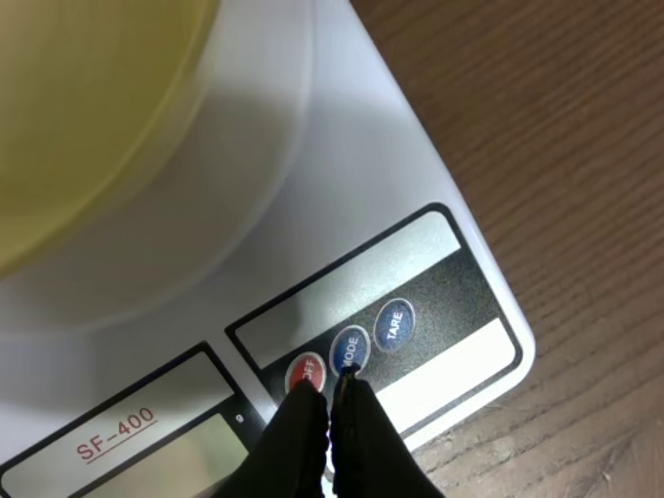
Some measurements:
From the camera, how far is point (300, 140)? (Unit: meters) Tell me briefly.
0.113 m, roughly.
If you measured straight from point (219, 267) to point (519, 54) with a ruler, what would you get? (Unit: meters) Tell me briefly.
Around 0.114 m, point to point.
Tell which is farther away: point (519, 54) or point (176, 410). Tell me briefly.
Point (519, 54), I'd say.
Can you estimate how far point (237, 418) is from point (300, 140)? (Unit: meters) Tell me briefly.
Looks like 0.076 m.
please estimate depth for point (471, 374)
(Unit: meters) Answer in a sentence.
It's 0.129 m away.
